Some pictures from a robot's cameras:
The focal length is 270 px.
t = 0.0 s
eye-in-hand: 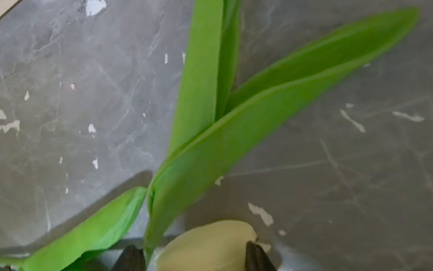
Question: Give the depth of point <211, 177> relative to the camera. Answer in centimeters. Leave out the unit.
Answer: 10.7

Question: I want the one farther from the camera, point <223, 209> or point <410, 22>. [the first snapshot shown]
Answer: point <223, 209>

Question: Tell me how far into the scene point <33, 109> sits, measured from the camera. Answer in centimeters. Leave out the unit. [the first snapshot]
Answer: 15.2

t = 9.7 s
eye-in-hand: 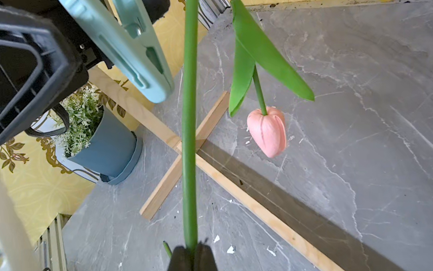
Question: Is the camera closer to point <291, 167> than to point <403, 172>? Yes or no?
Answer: no

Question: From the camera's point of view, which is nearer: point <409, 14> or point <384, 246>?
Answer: point <384, 246>

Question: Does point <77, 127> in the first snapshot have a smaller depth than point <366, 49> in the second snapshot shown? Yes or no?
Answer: yes

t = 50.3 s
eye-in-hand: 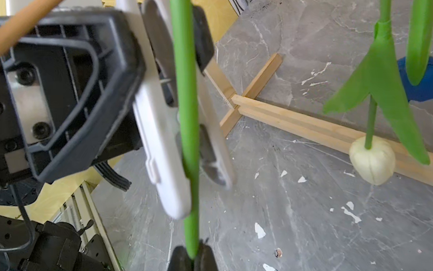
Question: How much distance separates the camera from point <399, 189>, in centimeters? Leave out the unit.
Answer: 33.5

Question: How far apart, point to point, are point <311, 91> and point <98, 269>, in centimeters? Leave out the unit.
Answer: 45.7

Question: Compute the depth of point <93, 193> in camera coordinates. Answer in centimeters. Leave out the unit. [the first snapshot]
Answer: 14.5

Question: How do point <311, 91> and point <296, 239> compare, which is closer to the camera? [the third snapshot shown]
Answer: point <296, 239>

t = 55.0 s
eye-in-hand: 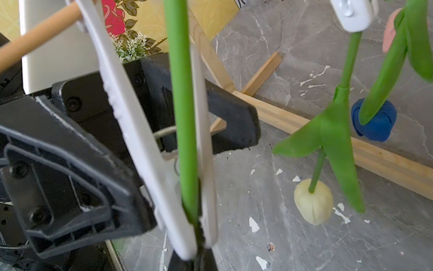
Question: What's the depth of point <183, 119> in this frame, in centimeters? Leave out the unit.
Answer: 7.2

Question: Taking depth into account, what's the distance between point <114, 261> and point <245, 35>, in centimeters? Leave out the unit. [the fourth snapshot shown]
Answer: 55.9

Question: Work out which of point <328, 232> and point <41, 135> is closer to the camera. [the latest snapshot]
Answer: point <41, 135>

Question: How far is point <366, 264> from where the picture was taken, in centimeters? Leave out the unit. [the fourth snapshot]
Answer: 33.0

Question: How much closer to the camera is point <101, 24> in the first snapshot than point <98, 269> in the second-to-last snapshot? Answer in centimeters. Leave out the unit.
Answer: 32.8

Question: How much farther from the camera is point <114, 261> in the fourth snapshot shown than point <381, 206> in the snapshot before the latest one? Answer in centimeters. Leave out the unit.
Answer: 13.8

